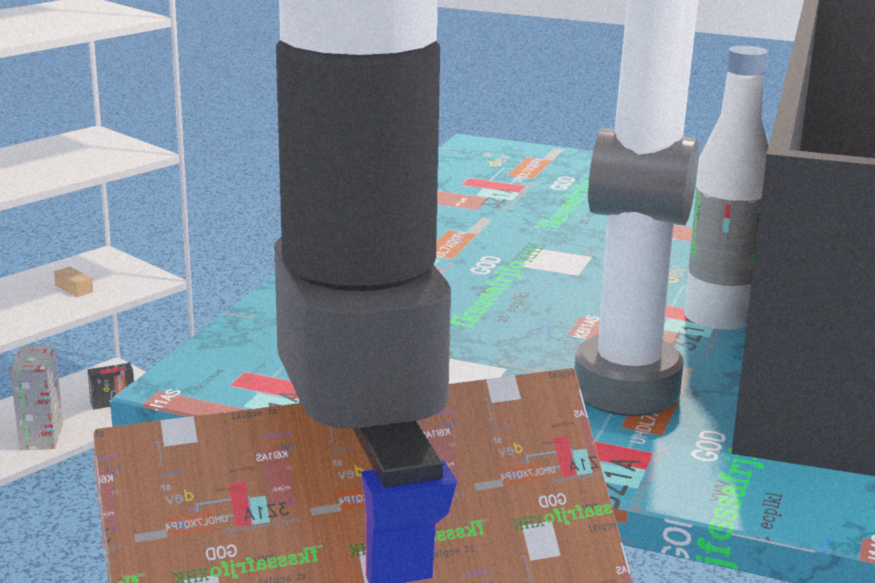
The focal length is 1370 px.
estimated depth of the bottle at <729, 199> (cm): 110.6
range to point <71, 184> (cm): 224.3
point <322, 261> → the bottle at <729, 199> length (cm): 74.4
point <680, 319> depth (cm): 116.9
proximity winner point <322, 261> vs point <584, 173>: point <322, 261>
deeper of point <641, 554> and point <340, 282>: point <641, 554>
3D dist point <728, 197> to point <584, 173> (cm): 43.0
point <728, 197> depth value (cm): 110.6
